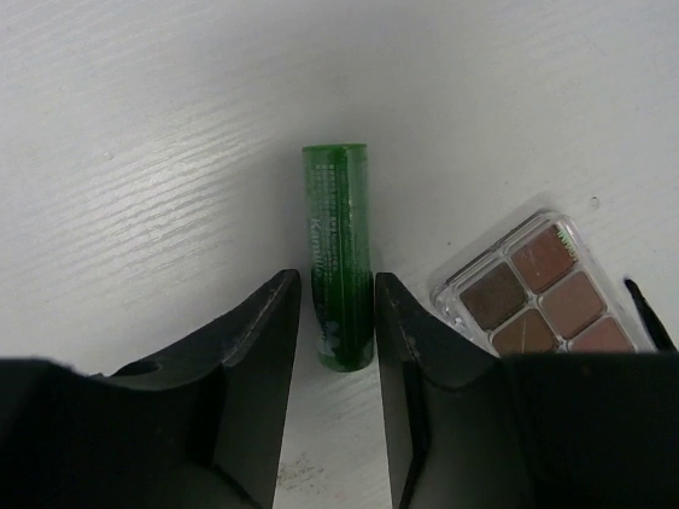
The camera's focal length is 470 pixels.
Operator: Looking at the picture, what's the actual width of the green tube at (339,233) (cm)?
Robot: roughly 1.7 cm
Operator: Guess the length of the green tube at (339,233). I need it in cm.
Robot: roughly 6.6 cm
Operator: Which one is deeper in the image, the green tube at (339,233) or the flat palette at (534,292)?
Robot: the flat palette
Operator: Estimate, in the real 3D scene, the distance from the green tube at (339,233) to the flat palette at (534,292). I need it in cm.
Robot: roughly 7.3 cm
